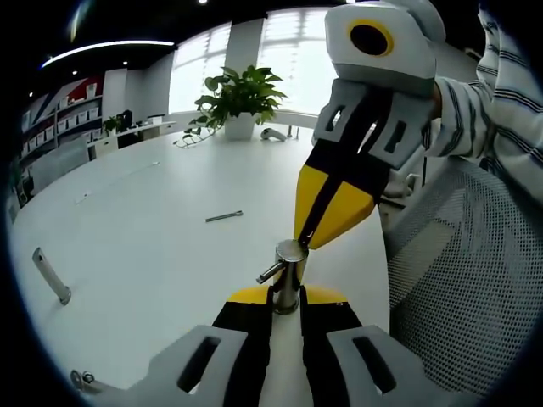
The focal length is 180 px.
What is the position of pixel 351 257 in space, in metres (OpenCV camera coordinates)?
(0.079, 0.058, 0.191)

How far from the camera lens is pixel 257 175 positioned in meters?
0.381

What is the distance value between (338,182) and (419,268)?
0.172 m

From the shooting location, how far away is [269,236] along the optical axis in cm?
21.1

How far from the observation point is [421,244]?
0.596 ft

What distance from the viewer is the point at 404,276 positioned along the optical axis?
17.7cm

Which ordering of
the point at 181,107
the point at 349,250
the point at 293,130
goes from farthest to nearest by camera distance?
the point at 181,107
the point at 293,130
the point at 349,250

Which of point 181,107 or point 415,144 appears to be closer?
point 415,144

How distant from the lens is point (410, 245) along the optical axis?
0.196 meters

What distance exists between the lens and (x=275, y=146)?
2.220 feet

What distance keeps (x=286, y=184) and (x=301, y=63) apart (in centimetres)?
238.6

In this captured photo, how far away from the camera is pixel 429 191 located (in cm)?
18.4

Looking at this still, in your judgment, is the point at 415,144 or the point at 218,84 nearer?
the point at 415,144

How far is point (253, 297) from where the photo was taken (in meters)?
0.087

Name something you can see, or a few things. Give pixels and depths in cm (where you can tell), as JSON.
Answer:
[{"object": "table", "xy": [153, 212], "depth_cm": 22.1}, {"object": "cotter pin", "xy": [269, 273]}, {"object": "upright metal pin", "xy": [289, 285], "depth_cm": 10.6}]

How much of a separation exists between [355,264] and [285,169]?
30.9 centimetres

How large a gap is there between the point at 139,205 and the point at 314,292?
29.6 cm

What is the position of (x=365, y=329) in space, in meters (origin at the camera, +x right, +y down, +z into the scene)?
(0.035, 0.052, 0.057)
